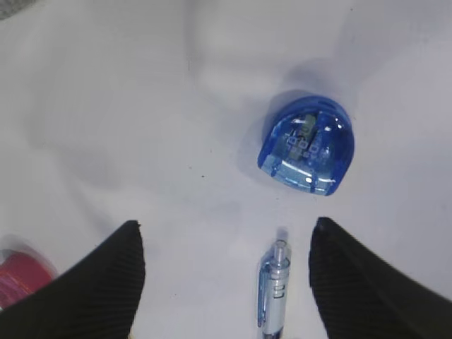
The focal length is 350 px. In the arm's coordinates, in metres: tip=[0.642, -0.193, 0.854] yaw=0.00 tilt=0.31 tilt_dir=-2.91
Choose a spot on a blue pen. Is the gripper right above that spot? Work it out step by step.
Blue pen: pixel (272, 295)
Where the gripper would land: (255, 155)
Gap right in the image ≈ 0.016 m
Gap up in the image ≈ -0.074 m
Image right, in the arm's axes = (cos(yaw), sin(yaw)) = (cos(0.00), sin(0.00)) = (1.000, 0.000)
Image up, in the arm's axes = (-sin(yaw), cos(yaw)) = (0.000, 1.000)
Move = gap right × image right + gap up × image up = 0.016 × (1.000, 0.000) + (-0.074) × (0.000, 1.000) = (0.016, -0.074) m
Target = tip + move = (0.642, -0.193) + (0.016, -0.074) = (0.658, -0.267) m
Distance to move = √(0.016² + (-0.074)²) = 0.076 m
Lined up (within 0.02 m)? 0.076 ≥ 0.02, so no
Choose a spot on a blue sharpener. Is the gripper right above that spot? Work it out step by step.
Blue sharpener: pixel (307, 152)
Where the gripper would land: (255, 155)
Gap right in the image ≈ 0.025 m
Gap up in the image ≈ 0.014 m
Image right, in the arm's axes = (cos(yaw), sin(yaw)) = (cos(0.00), sin(0.00)) = (1.000, 0.000)
Image up, in the arm's axes = (-sin(yaw), cos(yaw)) = (0.000, 1.000)
Move = gap right × image right + gap up × image up = 0.025 × (1.000, 0.000) + 0.014 × (0.000, 1.000) = (0.025, 0.014) m
Target = tip + move = (0.642, -0.193) + (0.025, 0.014) = (0.667, -0.179) m
Distance to move = √(0.025² + 0.014²) = 0.029 m
Lined up (within 0.02 m)? 0.029 ≥ 0.02, so no
